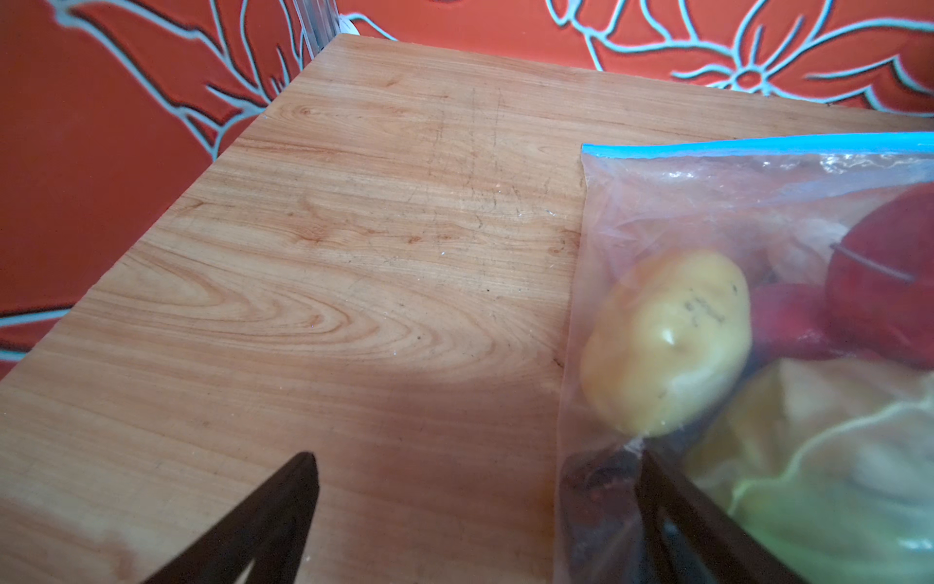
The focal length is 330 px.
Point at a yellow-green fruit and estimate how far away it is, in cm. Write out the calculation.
Position in the image: (666, 349)
Endpoints: (617, 428), (722, 254)
Size in the image = √((722 - 617)² + (428 - 254)²) = 203 px
Real size ≈ 8.5 cm
Distance = focal length × real size / size in the image = 330 × 8.5 / 203 = 13.8 cm
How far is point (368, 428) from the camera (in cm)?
16.3
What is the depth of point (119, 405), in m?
0.164
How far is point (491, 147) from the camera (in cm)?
28.7
